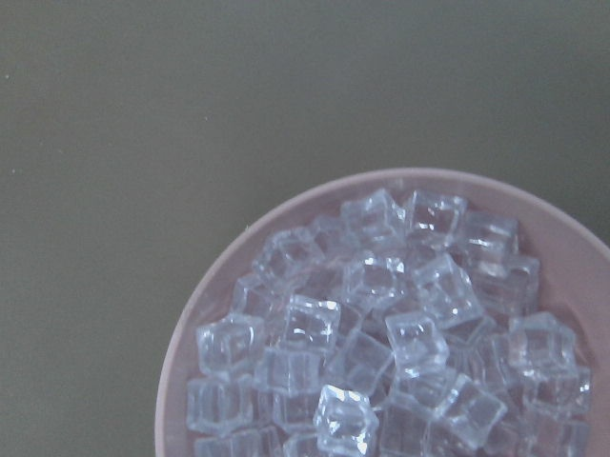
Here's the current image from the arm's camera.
How far apart are point <444, 430> and point <59, 442> in real space, point to point in inches? Answer in JSON. -> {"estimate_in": 9}
Tell me the distance from the camera to point <40, 265>. Measure in inches. Answer in JSON. -> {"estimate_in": 11}
I'm trying to figure out if point <298, 250> or point <59, 442> is closer to the camera. Which? Answer in JSON. -> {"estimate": "point <298, 250>"}
